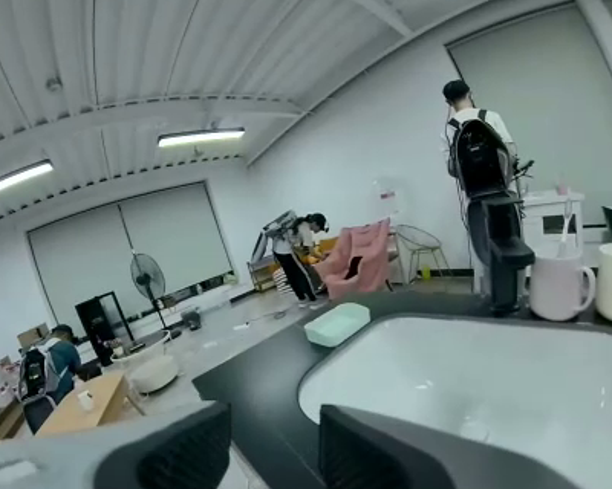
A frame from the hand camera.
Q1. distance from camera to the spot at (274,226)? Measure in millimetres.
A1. around 2713 mm

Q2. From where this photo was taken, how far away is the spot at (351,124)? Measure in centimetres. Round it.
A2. around 317 cm

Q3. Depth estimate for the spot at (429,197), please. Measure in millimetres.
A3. around 2627 mm

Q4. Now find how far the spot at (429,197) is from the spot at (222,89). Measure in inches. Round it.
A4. around 109 in

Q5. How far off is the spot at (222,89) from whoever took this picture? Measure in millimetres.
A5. around 2562 mm

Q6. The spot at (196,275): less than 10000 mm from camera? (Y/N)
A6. Y

